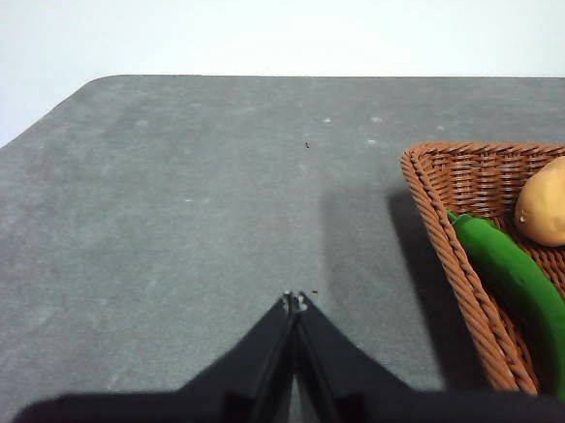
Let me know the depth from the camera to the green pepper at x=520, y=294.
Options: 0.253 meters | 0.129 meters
0.253 meters
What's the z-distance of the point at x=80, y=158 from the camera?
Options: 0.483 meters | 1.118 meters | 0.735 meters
0.483 meters
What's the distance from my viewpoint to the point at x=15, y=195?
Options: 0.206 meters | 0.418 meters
0.418 meters
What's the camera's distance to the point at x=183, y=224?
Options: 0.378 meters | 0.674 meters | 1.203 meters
0.378 meters
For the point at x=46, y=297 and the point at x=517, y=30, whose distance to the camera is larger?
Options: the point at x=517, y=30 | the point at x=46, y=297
the point at x=517, y=30
